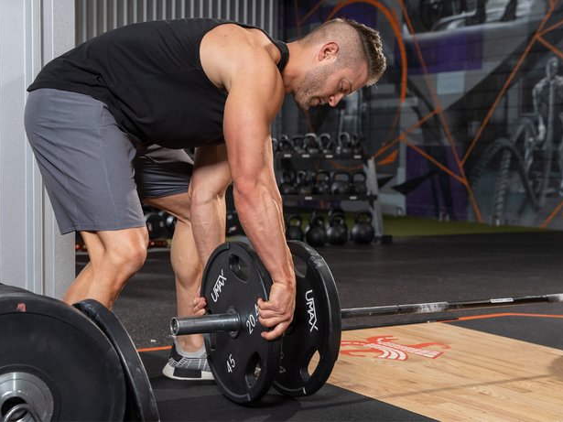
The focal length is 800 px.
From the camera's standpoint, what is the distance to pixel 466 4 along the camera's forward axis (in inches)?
328

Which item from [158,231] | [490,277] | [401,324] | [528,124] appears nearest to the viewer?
[401,324]

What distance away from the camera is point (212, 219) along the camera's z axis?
2.22 metres

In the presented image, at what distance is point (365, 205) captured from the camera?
9526 mm

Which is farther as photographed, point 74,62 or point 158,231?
point 158,231

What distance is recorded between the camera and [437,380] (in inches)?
90.2

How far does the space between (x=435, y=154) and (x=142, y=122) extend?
713cm

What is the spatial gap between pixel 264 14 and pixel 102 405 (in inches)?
348

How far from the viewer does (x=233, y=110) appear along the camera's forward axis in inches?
66.0

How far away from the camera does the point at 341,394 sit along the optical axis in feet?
7.03

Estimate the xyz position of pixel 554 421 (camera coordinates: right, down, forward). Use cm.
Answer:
(66, 51, 192)

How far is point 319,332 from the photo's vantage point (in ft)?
6.16

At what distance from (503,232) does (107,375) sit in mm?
6525

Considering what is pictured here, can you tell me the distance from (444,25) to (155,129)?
722cm

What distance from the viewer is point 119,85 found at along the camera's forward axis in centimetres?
188

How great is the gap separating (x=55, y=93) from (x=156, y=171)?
43cm

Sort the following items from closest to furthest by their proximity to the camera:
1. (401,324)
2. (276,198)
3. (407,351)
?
(276,198) → (407,351) → (401,324)

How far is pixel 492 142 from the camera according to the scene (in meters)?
8.06

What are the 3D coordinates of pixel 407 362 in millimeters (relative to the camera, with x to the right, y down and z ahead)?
(397, 475, 2504)

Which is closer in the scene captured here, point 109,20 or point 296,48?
point 296,48

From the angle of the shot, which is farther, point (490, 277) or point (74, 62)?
point (490, 277)

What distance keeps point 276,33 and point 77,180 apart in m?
8.56

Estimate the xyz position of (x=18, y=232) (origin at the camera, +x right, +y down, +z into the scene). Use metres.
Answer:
(-0.86, 0.07, 2.59)
